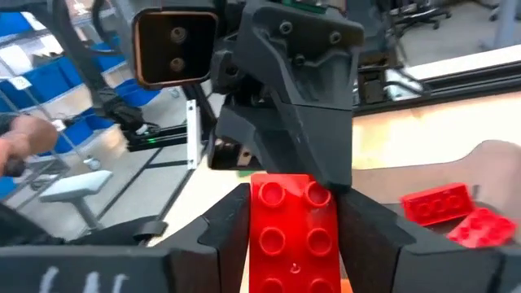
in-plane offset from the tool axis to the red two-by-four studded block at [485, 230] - right by 195 mm / down by 100 mm
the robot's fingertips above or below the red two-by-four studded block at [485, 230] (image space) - above
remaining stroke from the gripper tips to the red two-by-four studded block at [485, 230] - 103 mm
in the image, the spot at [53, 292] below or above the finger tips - below
